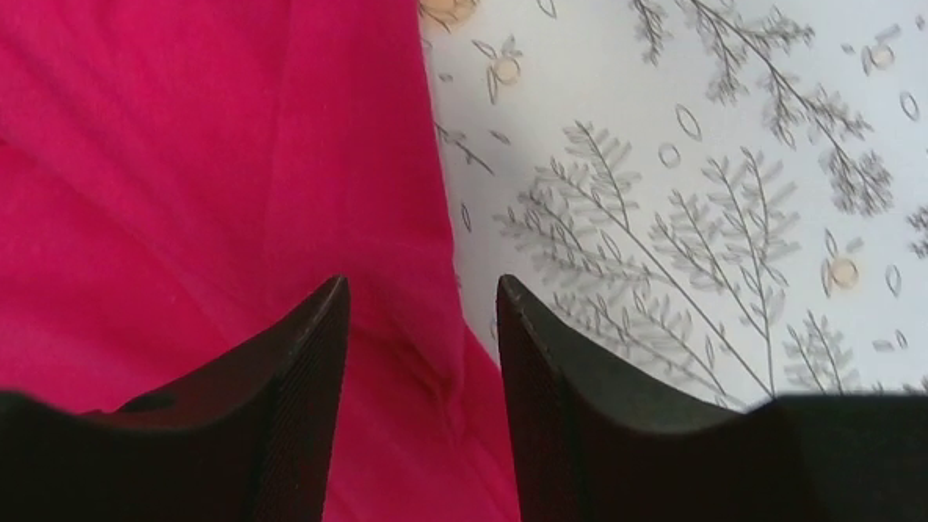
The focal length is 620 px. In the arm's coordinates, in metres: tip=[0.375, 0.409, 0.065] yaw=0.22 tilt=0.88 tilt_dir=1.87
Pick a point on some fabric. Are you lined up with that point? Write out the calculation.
Fabric: pixel (181, 132)
Where the gripper would land, going straight down: (431, 276)
Offset right in the image ≈ -0.076 m
Offset up in the image ≈ 0.042 m
Image right, in the arm's axes = (cos(yaw), sin(yaw)) = (cos(0.22), sin(0.22)) = (0.976, 0.218)
Image up, in the arm's axes = (-sin(yaw), cos(yaw)) = (-0.218, 0.976)
Move = offset right · image right + offset up · image up = -0.076 · (0.976, 0.218) + 0.042 · (-0.218, 0.976) = (-0.083, 0.024) m
New position = tip + move = (0.375, 0.409) + (-0.083, 0.024) = (0.292, 0.433) m
Distance to move = √((-0.083)² + 0.024²) = 0.086 m
Lined up (within 0.02 m)? 0.086 ≥ 0.02, so no
